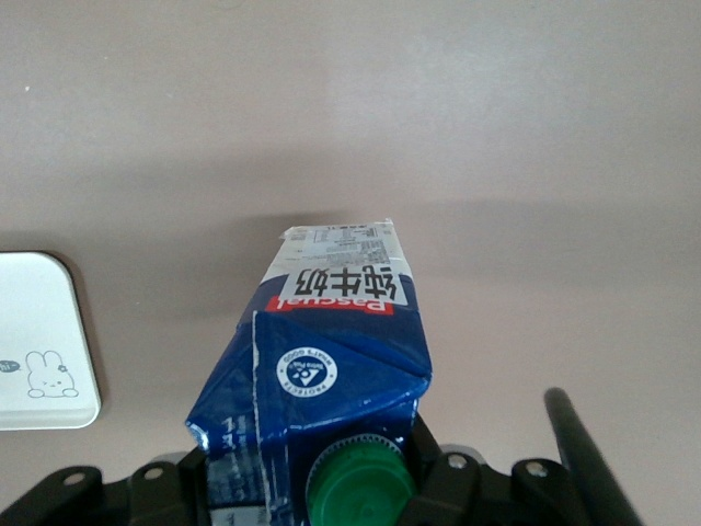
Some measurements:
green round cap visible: Yes.
